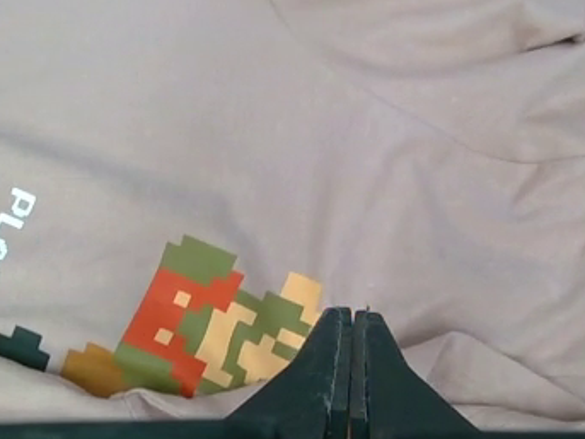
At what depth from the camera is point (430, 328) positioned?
321 millimetres

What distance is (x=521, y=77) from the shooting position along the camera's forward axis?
0.34 meters

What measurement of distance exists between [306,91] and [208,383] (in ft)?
0.51

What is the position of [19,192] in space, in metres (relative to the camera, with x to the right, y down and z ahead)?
(-0.135, -0.013, 0.351)

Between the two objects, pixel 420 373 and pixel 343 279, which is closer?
pixel 420 373

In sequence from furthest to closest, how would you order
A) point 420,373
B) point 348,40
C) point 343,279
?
1. point 348,40
2. point 343,279
3. point 420,373

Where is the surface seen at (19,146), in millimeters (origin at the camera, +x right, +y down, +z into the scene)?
(-137, -37, 354)

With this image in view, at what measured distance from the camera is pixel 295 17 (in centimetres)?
36.2

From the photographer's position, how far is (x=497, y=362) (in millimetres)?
313

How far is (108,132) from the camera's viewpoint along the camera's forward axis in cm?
35.5

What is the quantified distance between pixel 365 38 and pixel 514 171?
106 mm

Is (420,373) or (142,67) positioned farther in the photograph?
(142,67)

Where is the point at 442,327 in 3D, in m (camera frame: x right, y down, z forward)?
(0.074, 0.053, 0.321)

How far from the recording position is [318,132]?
349 mm

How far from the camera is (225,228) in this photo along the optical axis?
13.41 inches

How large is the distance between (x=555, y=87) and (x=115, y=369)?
0.862 feet

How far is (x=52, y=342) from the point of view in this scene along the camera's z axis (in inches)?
13.05

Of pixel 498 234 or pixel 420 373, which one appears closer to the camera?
pixel 420 373

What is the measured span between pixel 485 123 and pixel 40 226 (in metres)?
0.23

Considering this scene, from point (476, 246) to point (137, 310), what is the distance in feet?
0.56

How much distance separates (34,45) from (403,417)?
339mm

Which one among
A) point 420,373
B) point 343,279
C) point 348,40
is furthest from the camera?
point 348,40

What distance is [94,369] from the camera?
0.33m
